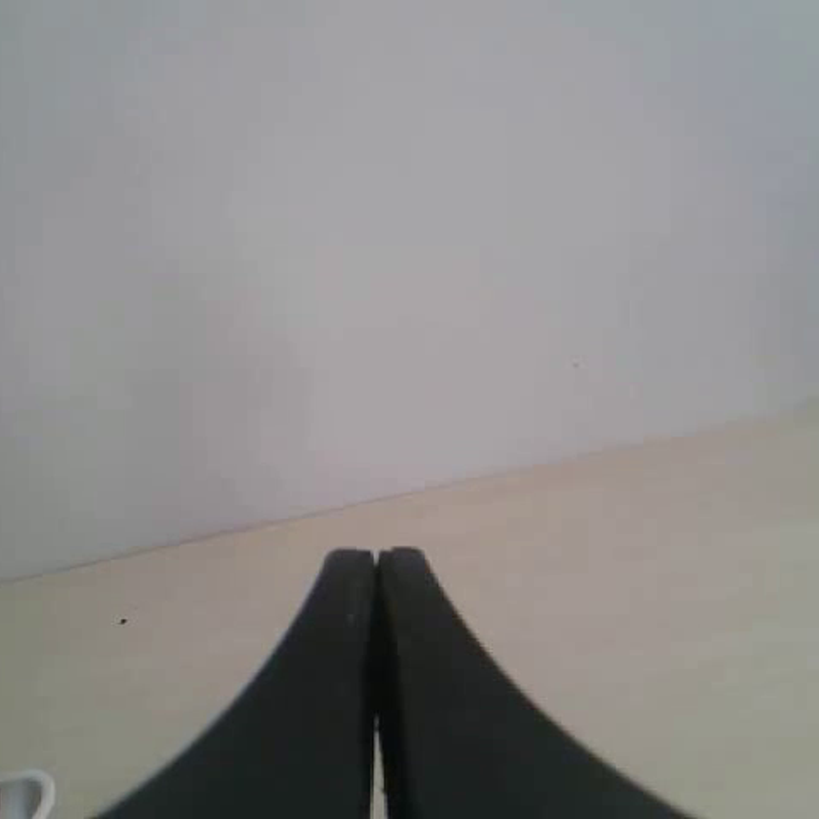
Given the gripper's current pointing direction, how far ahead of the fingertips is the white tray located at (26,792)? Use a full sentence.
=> Ignoring sideways offset, the white tray is ahead of the fingertips along the approach axis by 25.0 cm.
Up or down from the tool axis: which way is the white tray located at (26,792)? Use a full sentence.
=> In the gripper's frame, the vertical direction toward the white tray located at (26,792) is down.
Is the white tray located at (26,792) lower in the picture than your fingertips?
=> Yes.
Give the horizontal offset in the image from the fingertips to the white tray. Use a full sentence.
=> The sideways correction needed to align the end effector with the white tray is 18.1 cm left.
